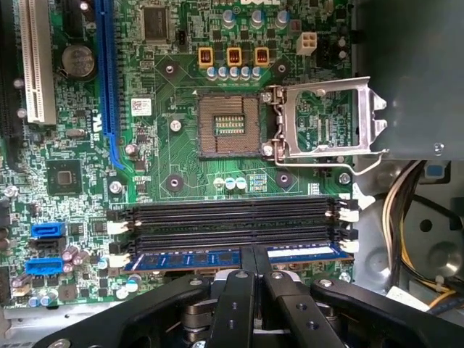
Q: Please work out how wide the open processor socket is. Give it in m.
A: 0.040 metres
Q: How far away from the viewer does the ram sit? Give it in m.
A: 0.180 metres
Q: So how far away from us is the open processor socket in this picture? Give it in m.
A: 0.194 metres
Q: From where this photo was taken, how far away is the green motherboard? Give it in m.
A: 0.194 metres
